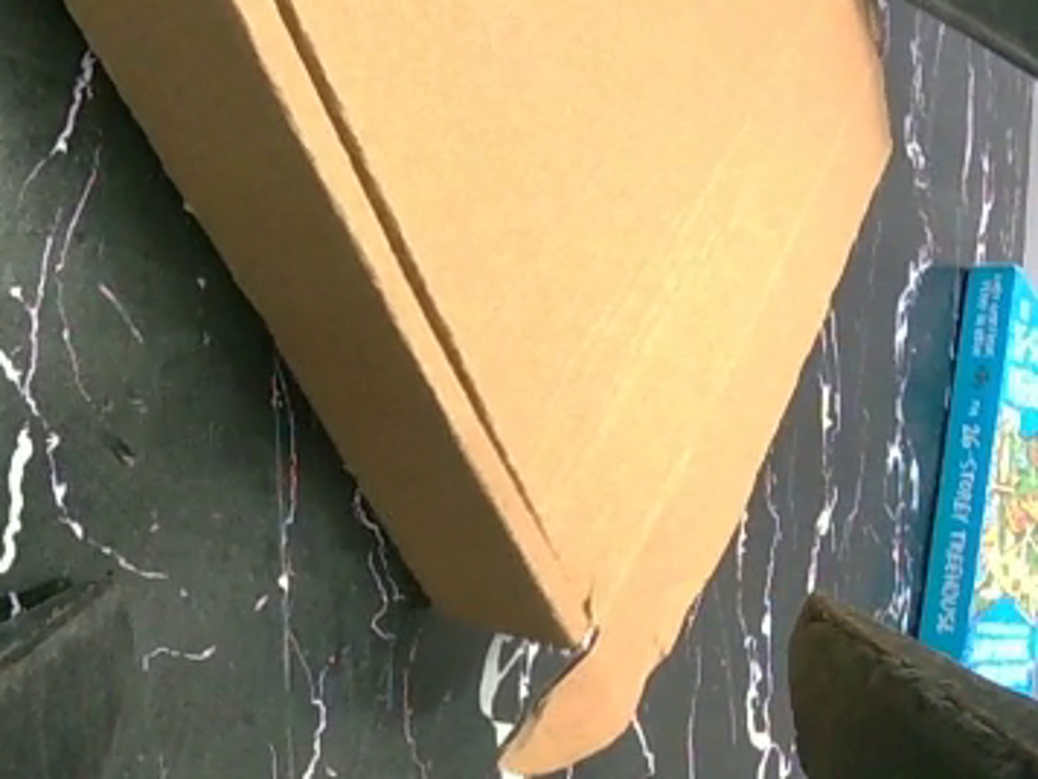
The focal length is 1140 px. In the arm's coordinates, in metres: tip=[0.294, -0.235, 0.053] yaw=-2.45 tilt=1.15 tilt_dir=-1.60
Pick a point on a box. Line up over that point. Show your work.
Box: at (495, 59)
Going straight down, the gripper lands at: (238, 581)
Error right in the picture ≈ 0.018 m
Error up in the picture ≈ 0.076 m
Picture right, in the arm's axes = (cos(yaw), sin(yaw)) = (cos(-2.45), sin(-2.45)) = (-0.770, -0.638)
Picture up, in the arm's axes = (-sin(yaw), cos(yaw)) = (0.638, -0.770)
Move = error right · picture right + error up · picture up = 0.018 · (-0.770, -0.638) + 0.076 · (0.638, -0.770) = (0.035, -0.070) m
Goal = tip + move = (0.294, -0.235) + (0.035, -0.070) = (0.329, -0.305) m
Distance to move = √(0.035² + (-0.070)²) = 0.078 m
Lined up before the move (within 0.02 m)? 0.078 ≥ 0.02, so no
